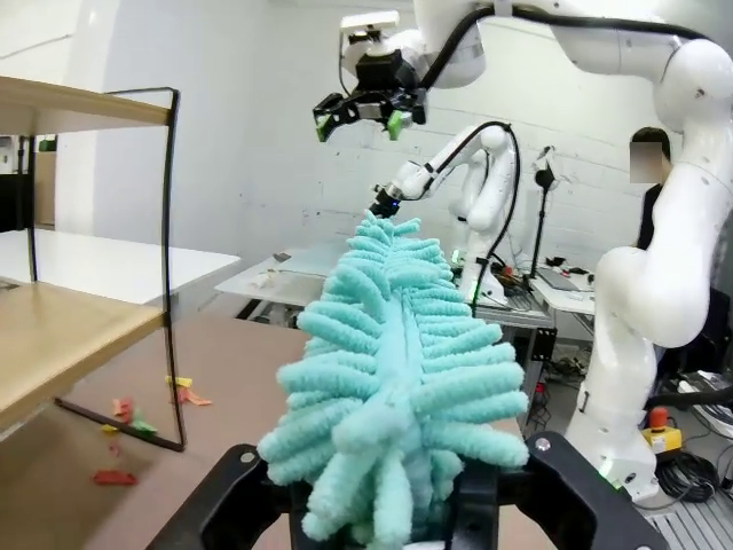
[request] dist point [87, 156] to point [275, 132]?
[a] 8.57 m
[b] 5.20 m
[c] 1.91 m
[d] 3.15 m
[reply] [c]
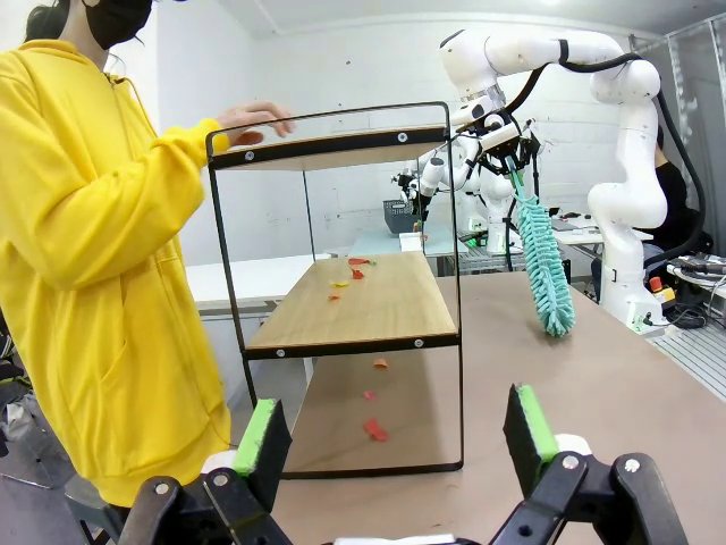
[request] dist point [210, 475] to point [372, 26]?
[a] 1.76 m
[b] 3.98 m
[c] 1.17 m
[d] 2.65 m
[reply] [b]
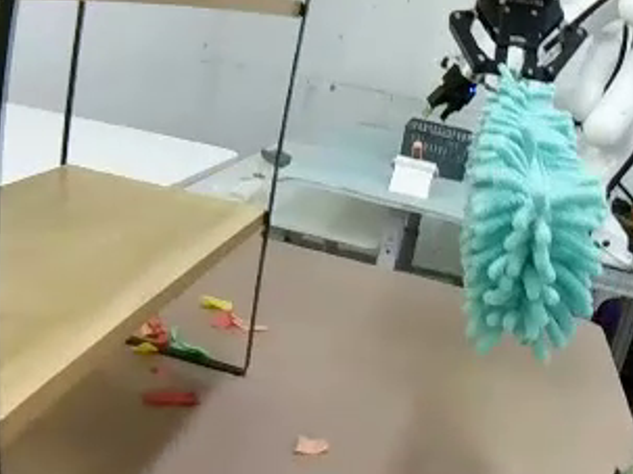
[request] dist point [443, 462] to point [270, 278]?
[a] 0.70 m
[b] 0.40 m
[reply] [b]
